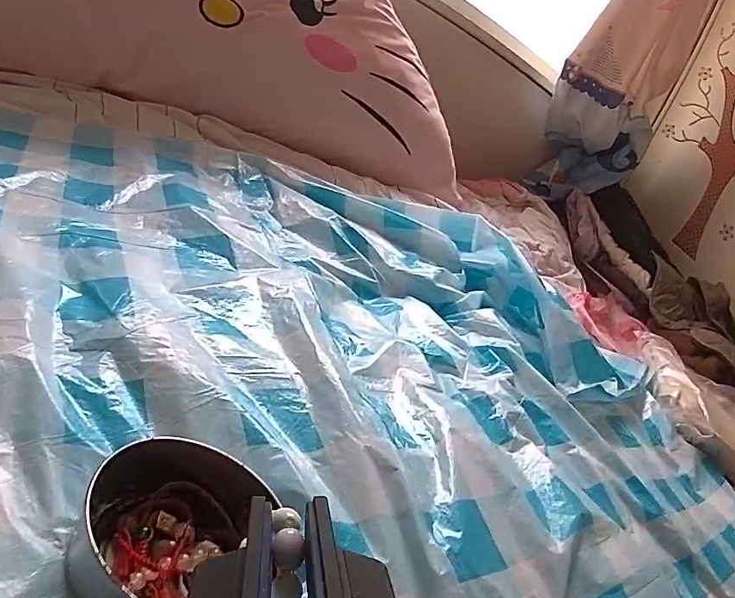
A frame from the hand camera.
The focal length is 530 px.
[request] Using depth, how far is the point at (292, 99) from the point at (609, 321) in centimeters? A rough figure will do. Format: JSON
[reply] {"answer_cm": 83}
[request] depth check: the point at (233, 355) beyond the point at (292, 99)? Format: JSON
[reply] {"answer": false}
[request] By how much does the camera's distance to the point at (609, 321) exceed its distance to the point at (52, 44) in centimeters? A rough figure will do. Format: JSON
[reply] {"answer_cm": 52}
[request] Work out how far the point at (124, 186) is from the camera's viewpoint. I need it in centimeters. A rough figure will do. Format: JSON
[reply] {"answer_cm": 54}
